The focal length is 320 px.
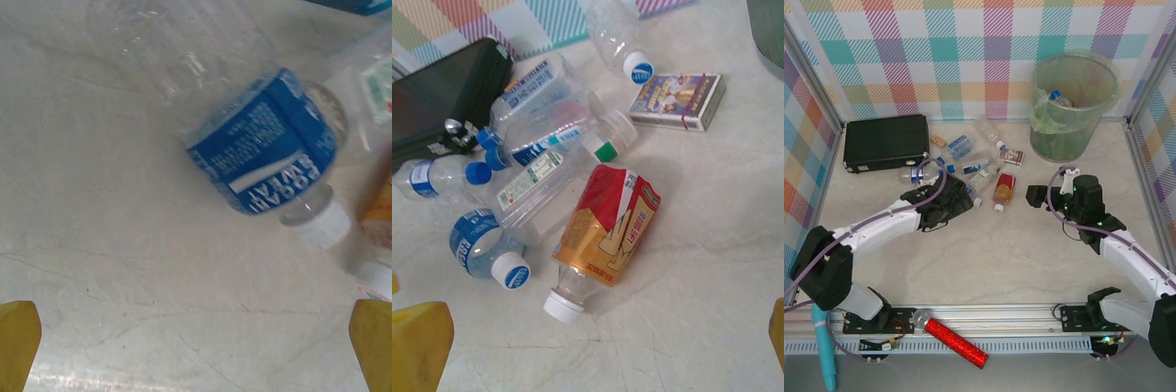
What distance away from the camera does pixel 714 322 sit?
0.738 ft

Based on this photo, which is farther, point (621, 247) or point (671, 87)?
point (671, 87)

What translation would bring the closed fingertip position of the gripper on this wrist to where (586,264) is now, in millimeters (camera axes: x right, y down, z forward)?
(-7, 17, 152)

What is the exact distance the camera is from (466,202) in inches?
14.12

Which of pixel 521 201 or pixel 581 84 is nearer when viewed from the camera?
pixel 521 201

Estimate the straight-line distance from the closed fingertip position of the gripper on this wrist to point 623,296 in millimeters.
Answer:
187

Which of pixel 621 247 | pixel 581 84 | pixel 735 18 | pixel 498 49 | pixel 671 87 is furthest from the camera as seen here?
pixel 498 49

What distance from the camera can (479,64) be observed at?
1.674 feet

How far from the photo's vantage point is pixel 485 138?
0.439 metres

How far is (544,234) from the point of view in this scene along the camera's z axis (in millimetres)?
353

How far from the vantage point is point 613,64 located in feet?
1.230

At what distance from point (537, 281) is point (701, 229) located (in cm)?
16.8

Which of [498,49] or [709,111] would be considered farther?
[498,49]

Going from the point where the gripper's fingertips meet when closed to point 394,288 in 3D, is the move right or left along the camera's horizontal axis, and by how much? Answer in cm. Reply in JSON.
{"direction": "left", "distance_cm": 15.3}

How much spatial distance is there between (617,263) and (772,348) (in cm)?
11.9

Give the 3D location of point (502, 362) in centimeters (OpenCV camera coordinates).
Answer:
(-8.0, 15.5, 30.2)

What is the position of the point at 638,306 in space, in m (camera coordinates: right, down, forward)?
(0.041, 0.091, 0.261)

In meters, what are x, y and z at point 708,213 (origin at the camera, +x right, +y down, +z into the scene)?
(0.102, 0.015, 0.267)

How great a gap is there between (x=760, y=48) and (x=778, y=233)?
0.182 m

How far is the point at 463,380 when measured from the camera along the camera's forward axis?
315mm

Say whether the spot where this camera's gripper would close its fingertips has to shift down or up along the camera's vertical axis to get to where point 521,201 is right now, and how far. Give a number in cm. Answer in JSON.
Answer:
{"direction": "up", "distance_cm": 3.0}

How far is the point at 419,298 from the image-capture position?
41.0cm

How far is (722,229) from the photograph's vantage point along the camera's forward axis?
0.255m

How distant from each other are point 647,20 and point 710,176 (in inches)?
12.44

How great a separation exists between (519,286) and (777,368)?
0.778 feet

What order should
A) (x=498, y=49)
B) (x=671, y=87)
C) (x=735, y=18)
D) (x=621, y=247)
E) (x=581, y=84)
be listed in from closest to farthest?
(x=621, y=247) < (x=671, y=87) < (x=735, y=18) < (x=581, y=84) < (x=498, y=49)

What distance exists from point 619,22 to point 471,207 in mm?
275
